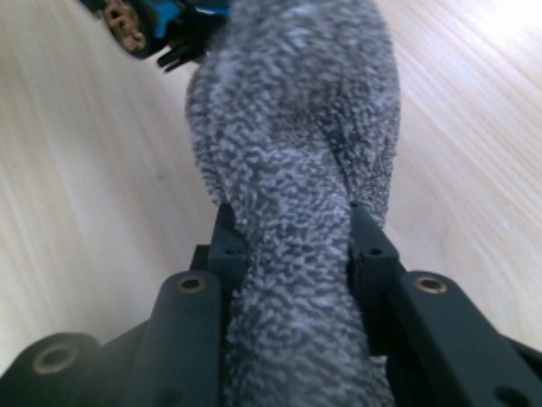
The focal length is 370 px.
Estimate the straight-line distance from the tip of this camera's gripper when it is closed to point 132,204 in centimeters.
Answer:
8.4

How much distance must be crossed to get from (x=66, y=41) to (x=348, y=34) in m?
0.19

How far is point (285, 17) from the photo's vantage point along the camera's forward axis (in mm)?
87

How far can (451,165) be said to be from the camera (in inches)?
7.42

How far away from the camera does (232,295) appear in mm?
80

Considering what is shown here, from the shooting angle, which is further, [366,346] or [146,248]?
[146,248]

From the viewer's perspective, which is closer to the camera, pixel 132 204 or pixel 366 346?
pixel 366 346

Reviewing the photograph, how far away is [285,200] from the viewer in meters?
0.08

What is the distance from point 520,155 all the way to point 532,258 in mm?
59

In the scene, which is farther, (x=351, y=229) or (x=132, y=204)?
(x=132, y=204)

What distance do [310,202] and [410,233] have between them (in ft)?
0.33

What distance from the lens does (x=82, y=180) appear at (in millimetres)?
167

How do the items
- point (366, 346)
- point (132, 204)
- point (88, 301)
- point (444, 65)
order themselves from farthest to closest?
point (444, 65)
point (132, 204)
point (88, 301)
point (366, 346)

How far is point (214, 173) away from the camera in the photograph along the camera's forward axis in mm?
96

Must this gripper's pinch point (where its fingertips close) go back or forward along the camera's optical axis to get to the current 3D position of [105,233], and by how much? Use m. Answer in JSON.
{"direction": "forward", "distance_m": 0.043}

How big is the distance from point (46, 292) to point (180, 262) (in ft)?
0.17

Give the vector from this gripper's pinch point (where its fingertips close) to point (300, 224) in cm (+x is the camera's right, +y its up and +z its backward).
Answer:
(0.3, 0.2, 3.0)

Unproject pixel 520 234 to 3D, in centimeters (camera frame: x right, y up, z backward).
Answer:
(11.4, -1.4, -17.2)

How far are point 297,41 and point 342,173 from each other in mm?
36

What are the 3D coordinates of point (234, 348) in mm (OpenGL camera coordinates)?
(-7, -29, -72)

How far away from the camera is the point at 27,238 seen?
0.497ft

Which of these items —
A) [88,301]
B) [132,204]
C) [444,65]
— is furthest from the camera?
[444,65]

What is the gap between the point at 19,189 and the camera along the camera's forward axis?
0.16 meters

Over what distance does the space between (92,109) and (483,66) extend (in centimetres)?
22.8

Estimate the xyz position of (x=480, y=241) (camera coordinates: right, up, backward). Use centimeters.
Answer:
(9.4, -1.7, -16.8)

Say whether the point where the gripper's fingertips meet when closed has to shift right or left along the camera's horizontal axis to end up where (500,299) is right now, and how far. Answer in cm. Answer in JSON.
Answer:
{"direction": "right", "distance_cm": 9.1}

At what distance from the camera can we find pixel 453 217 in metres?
0.17
